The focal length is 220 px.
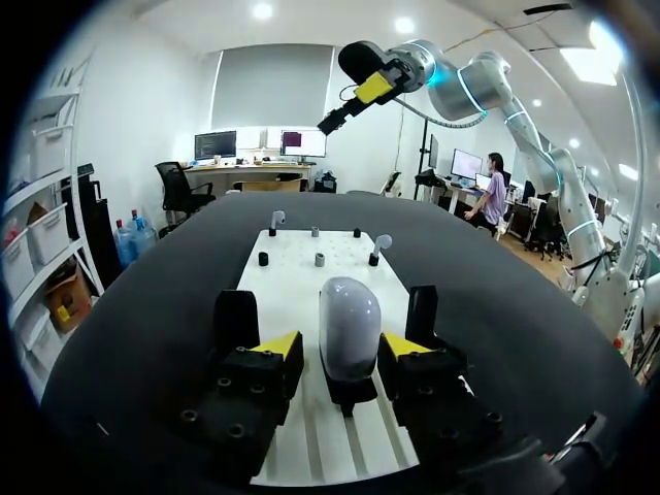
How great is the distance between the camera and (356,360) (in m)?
0.086

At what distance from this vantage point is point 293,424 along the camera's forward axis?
0.269ft

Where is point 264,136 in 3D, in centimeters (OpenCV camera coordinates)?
(-98.9, -150.5, 243.4)

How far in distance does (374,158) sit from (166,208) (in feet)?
8.515

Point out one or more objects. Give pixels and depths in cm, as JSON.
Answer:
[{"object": "pale grey earbud case", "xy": [349, 321], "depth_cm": 8.5}, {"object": "white board", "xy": [299, 293], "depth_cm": 18.6}]

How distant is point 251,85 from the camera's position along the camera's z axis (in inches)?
81.57

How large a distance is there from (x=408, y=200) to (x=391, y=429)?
682 mm

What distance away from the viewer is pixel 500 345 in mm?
139

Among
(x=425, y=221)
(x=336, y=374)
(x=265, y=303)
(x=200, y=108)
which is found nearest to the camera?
(x=336, y=374)

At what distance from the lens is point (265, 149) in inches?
97.48

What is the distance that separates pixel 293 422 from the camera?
0.273ft

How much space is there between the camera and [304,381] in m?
0.109

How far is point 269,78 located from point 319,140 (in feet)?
3.954

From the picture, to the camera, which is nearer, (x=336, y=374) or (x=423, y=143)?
(x=336, y=374)

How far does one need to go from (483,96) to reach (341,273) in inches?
15.65

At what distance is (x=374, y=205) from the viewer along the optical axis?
53.9 centimetres

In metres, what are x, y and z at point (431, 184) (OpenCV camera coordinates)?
(0.984, -0.729, 2.118)

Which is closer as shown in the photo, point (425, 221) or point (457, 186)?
point (425, 221)
